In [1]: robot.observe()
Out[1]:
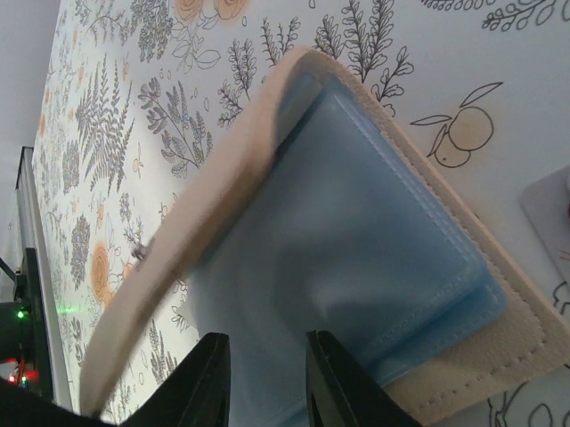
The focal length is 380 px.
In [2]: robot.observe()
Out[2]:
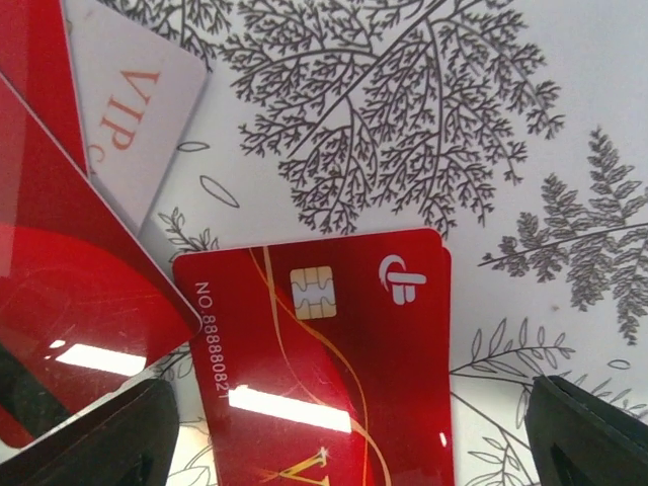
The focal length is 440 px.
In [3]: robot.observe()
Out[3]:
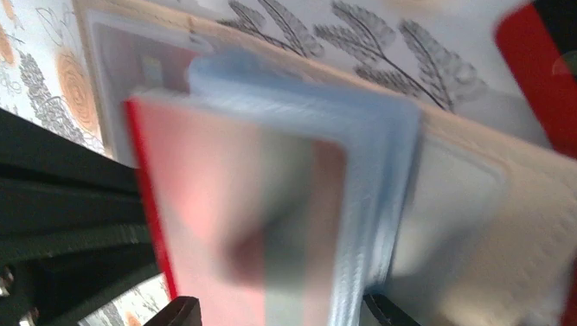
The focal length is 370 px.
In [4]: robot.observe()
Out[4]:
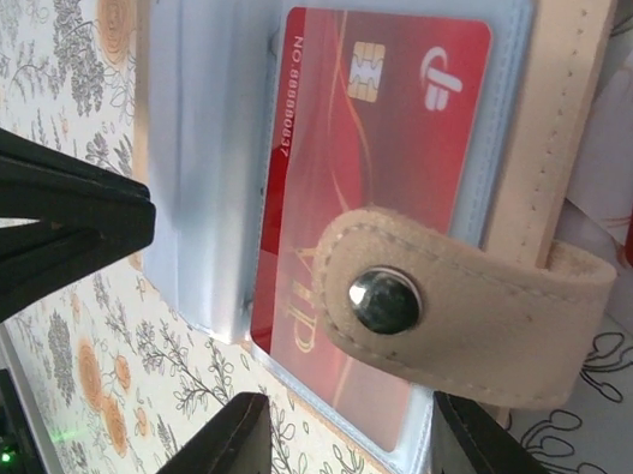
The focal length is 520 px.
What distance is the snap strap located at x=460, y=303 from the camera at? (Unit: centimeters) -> 6.2 centimeters.
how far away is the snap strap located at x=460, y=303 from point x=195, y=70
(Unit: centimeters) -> 10.7 centimeters.
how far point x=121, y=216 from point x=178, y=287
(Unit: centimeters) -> 2.9 centimeters.
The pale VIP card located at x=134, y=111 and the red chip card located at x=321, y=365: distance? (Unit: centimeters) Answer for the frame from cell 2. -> 6.2 centimeters.
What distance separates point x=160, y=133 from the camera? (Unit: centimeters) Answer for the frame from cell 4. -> 16.1 centimeters.
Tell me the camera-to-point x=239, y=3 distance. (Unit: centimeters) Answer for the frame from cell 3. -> 9.6 centimeters.
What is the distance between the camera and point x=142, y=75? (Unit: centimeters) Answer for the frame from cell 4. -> 18.2 centimeters.
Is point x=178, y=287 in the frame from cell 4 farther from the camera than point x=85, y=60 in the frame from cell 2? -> Yes.
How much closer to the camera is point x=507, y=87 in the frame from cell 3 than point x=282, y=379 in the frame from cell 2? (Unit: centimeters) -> 3.1 centimeters.
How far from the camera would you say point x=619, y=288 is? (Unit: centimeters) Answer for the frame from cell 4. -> 7.5 centimeters.
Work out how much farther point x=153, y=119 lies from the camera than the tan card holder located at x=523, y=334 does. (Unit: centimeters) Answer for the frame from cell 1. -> 13.5 centimeters.
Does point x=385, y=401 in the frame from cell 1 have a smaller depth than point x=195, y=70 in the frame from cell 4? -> Yes.
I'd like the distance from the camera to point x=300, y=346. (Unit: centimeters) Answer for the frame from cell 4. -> 12.6 centimeters.
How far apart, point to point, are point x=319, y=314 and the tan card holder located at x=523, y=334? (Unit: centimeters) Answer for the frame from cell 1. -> 4.9 centimeters.
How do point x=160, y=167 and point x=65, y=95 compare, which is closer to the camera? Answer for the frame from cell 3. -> Point x=160, y=167.
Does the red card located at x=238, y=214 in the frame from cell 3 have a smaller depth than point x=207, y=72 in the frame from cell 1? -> Yes.
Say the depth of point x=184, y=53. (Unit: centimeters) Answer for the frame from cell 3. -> 11.4 centimeters.
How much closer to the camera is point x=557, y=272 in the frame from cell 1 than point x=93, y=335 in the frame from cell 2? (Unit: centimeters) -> 2.3 centimeters.
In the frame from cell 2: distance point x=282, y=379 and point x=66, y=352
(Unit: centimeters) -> 4.5 centimeters.
